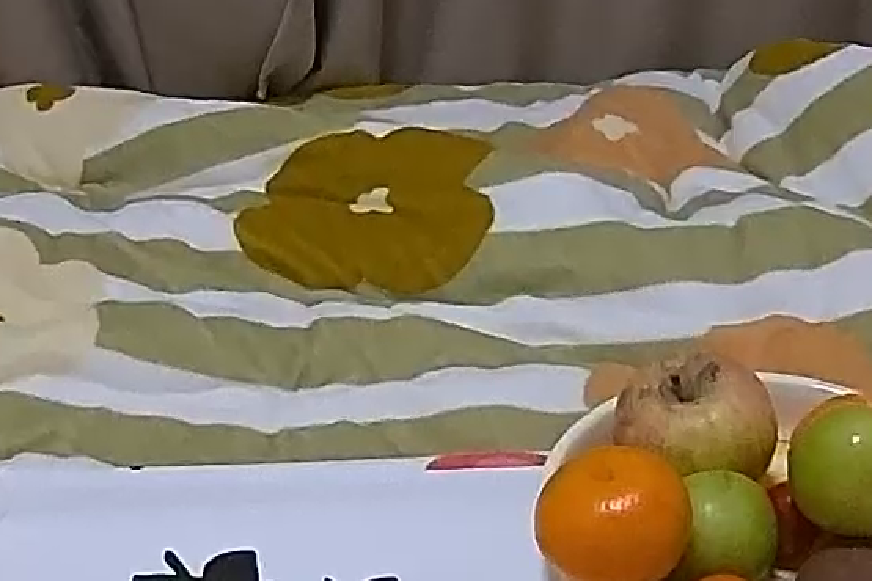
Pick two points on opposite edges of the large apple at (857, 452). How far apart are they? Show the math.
True size ≈ 5.3 cm
Edge pixels: (857, 402), (857, 537)
Size in the image = 537 - 402 = 135 px
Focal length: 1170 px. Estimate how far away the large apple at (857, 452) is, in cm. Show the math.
Distance from the camera = focal length · true size / size in the image = 1170 · 5.3 / 135 = 45.9 cm
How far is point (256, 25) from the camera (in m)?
1.33
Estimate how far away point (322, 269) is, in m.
1.09
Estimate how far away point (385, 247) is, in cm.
108.9
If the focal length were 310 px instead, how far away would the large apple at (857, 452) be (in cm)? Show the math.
Distance from the camera = focal length · true size / size in the image = 310 · 5.3 / 135 = 12.2 cm
